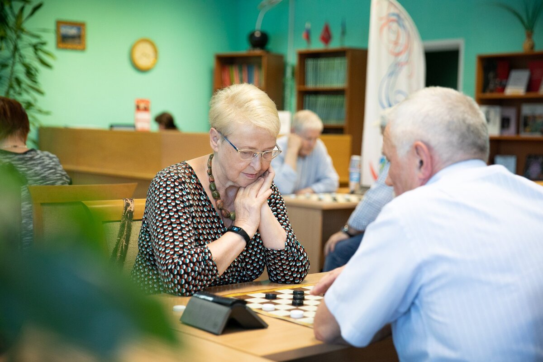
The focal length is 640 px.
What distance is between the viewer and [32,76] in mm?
6379

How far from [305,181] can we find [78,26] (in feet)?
12.3

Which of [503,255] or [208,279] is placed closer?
[503,255]

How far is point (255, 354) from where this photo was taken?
1234 millimetres

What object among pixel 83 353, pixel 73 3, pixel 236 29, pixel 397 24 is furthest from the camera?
pixel 236 29

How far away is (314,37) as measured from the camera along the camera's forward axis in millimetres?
8133

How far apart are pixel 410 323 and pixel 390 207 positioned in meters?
0.24

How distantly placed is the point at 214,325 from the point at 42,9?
6507mm

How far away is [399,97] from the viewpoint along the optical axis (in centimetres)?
516

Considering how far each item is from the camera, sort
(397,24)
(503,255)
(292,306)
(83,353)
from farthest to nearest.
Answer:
(397,24) → (292,306) → (503,255) → (83,353)

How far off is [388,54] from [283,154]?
1.22 metres

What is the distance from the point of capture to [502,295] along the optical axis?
4.09 ft

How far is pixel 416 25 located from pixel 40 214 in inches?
236

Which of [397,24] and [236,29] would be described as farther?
[236,29]

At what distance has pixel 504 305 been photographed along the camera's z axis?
1247 millimetres

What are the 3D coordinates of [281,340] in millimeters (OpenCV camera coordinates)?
(20, 333, 1341)

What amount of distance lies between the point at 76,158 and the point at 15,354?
5.93m

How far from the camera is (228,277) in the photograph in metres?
1.93

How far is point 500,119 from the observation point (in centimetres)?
645

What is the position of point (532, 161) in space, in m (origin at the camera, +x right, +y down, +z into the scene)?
(2.60, -0.19, 6.40)

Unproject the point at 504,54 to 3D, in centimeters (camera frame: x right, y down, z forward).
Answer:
(226, -122, 624)

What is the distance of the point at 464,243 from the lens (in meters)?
1.25

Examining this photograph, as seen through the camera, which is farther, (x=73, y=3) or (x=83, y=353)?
(x=73, y=3)
